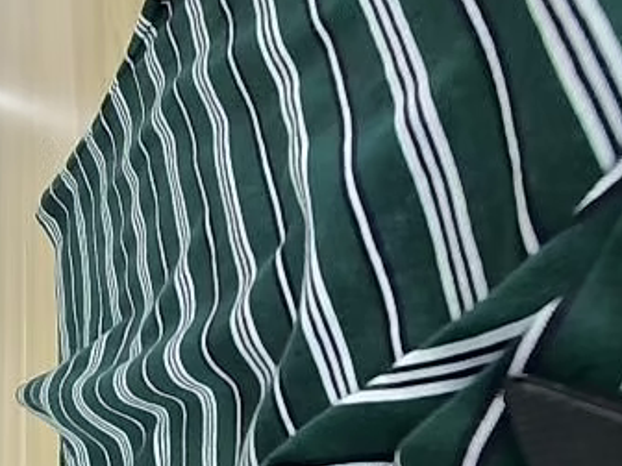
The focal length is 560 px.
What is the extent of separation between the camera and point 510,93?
0.13 metres

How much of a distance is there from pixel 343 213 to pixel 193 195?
81 mm

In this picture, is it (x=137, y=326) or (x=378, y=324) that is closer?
(x=378, y=324)

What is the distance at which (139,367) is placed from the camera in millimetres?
205

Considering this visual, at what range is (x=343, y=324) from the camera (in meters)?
0.14

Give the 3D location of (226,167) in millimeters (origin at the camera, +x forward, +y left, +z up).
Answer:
(199, 30, 23)

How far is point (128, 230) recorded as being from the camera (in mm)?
252

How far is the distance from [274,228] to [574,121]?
8.4 cm

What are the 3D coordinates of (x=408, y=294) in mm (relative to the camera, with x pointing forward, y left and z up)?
(133, -22, -15)

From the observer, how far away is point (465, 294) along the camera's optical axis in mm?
122

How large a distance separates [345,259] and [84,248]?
19.9 centimetres

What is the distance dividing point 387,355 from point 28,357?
29.4 centimetres

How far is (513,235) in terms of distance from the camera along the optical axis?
119mm

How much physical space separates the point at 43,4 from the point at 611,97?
453 millimetres

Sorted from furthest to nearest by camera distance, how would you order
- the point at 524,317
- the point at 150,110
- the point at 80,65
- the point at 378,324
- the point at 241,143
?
the point at 80,65, the point at 150,110, the point at 241,143, the point at 378,324, the point at 524,317

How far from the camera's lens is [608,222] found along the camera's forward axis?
101 millimetres

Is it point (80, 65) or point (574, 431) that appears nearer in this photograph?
point (574, 431)

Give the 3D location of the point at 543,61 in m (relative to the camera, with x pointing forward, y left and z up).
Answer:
(0.122, -0.043, 0.032)

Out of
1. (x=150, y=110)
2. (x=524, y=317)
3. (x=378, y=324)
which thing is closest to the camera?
(x=524, y=317)

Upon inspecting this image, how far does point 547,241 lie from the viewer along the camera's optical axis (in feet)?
0.37

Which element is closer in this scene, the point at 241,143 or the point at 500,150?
the point at 500,150

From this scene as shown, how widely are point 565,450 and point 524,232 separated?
51 millimetres

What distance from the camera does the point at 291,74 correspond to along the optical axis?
7.15 inches
